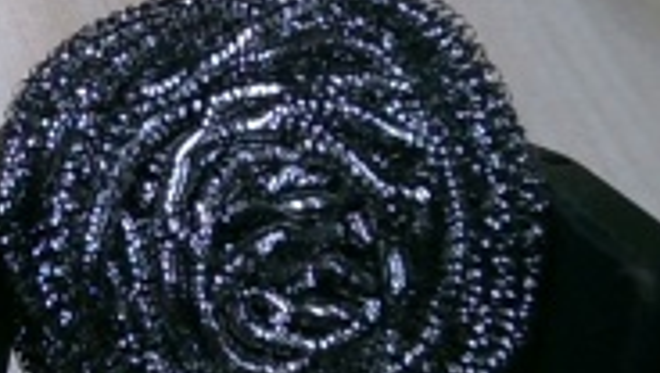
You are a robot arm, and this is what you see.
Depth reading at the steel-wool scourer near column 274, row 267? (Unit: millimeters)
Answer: 63 millimeters
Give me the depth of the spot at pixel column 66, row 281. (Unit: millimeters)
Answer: 64 millimeters
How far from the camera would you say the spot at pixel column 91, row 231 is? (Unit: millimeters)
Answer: 63 millimeters
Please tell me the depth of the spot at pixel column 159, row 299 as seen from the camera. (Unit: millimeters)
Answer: 63 millimeters
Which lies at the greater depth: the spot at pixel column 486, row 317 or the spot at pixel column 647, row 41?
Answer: The spot at pixel column 647, row 41
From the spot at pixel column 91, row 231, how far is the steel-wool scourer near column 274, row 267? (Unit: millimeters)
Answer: 16 millimeters
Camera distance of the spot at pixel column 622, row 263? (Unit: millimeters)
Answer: 72 millimeters
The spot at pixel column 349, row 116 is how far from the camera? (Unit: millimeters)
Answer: 64 millimeters
